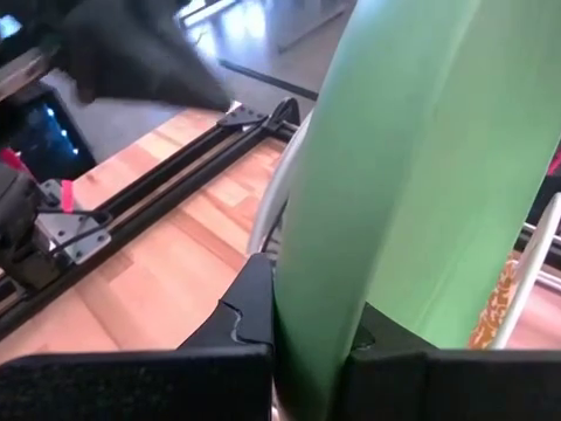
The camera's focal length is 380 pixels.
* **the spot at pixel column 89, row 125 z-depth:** 2303mm.
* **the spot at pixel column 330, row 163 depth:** 64mm.
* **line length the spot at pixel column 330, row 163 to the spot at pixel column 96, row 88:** 174mm.
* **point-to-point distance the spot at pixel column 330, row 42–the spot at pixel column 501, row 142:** 2712mm.
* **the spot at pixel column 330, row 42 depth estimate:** 2623mm.
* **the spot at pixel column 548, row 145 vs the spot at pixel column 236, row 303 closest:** The spot at pixel column 236, row 303.
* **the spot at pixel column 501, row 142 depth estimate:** 168mm.
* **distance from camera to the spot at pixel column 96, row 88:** 192mm.
